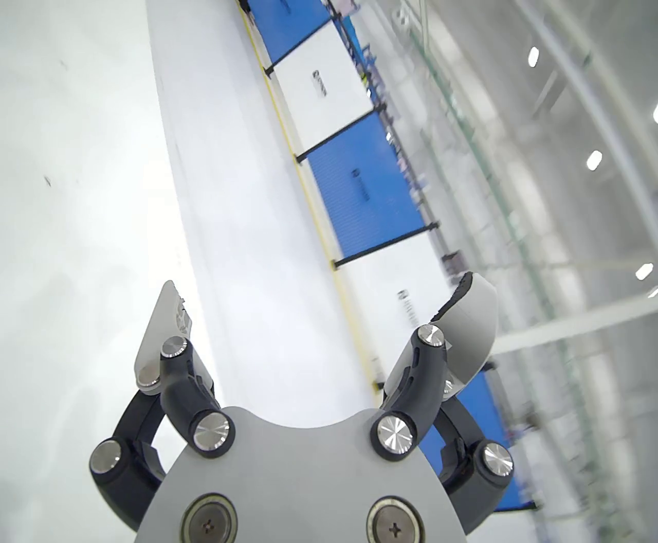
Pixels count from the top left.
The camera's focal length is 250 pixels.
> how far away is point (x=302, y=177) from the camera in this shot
Roughly 2899mm.
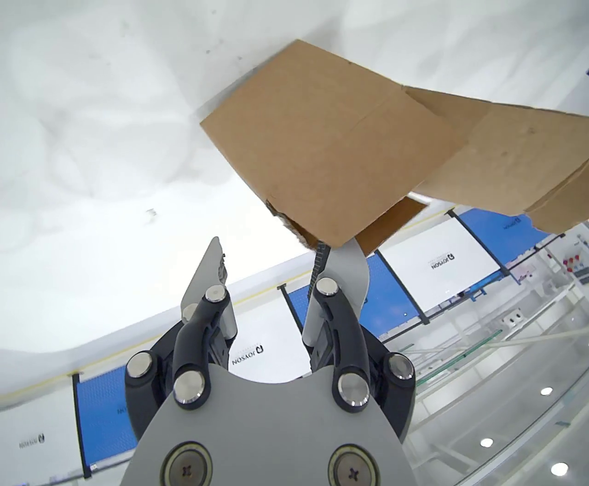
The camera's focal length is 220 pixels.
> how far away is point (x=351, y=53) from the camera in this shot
Roughly 143mm.
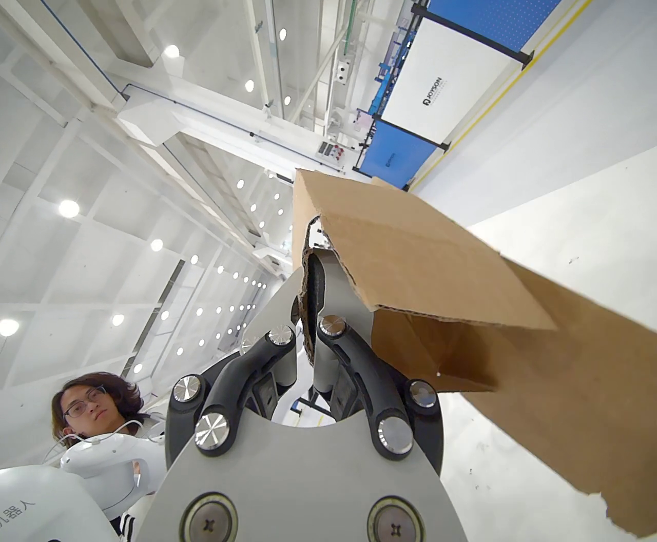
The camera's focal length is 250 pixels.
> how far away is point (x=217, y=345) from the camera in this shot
Roughly 6399mm.
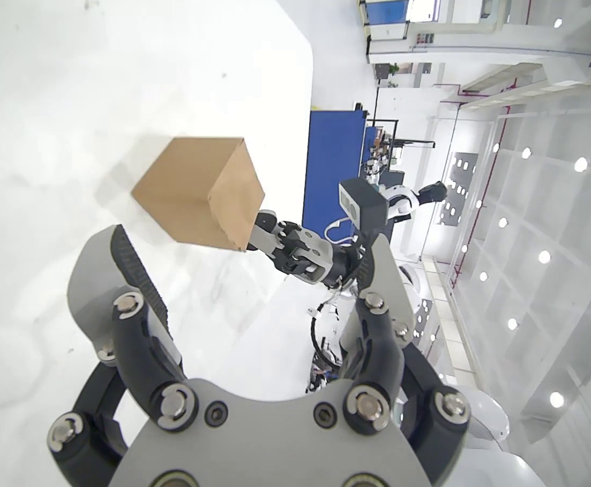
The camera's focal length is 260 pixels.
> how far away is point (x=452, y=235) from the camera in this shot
Roughly 6751mm.
